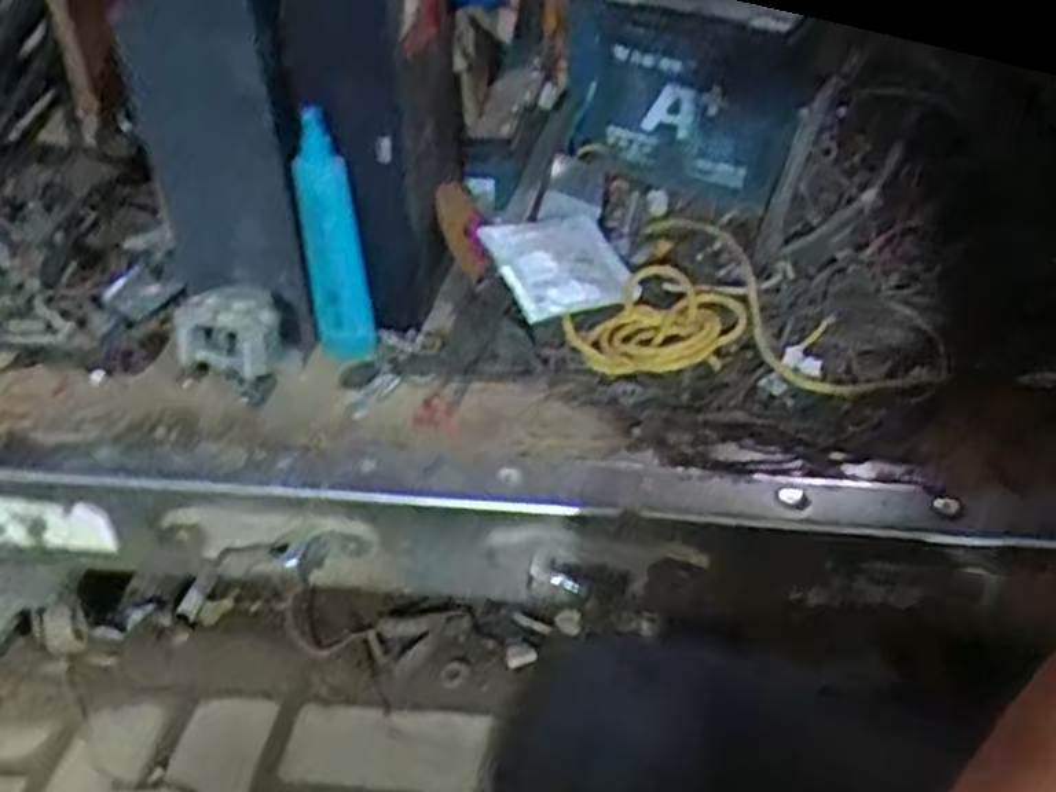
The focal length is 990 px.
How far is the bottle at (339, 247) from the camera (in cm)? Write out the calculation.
Edges: (309, 104), (352, 360)
Real span ≈ 20.4 cm
Apparent span = √((352 - 309)² + (360 - 104)²) = 260 px
Distance from the camera = focal length · real span / apparent span = 990 · 20.4 / 260 = 77.7 cm
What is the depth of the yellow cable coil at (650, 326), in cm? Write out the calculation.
Edges: (562, 319), (747, 319)
Real span ≈ 15.0 cm
Apparent span = 747 - 562 = 185 px
Distance from the camera = focal length · real span / apparent span = 990 · 15.0 / 185 = 80.3 cm
